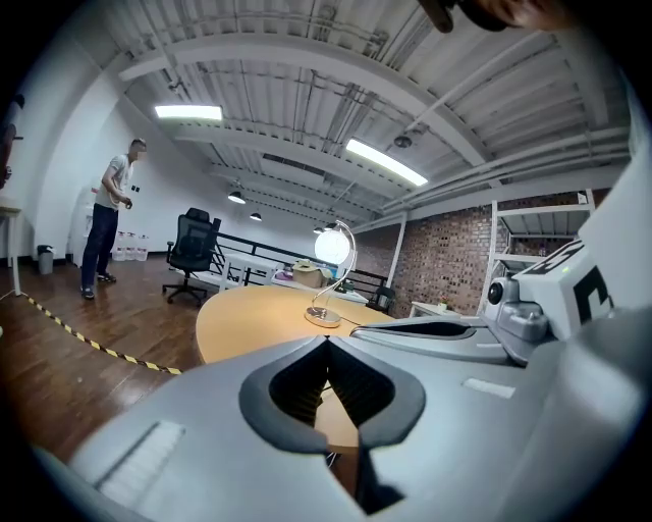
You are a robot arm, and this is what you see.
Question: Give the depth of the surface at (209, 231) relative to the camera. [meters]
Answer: 1.953

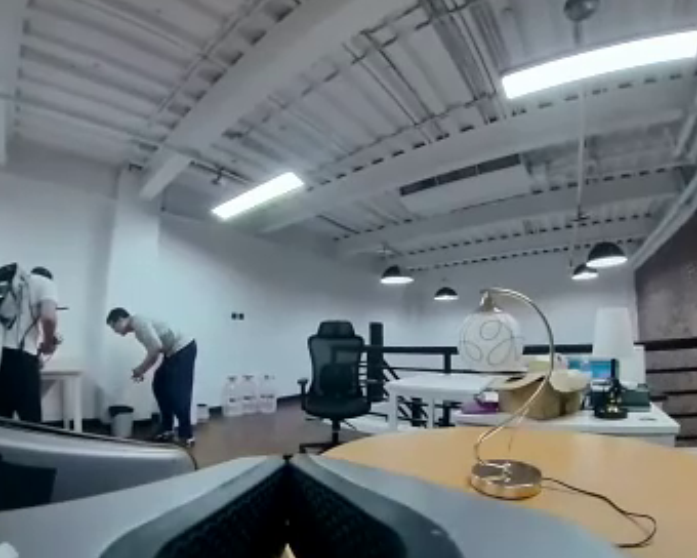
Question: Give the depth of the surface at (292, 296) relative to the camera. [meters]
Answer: 5.020

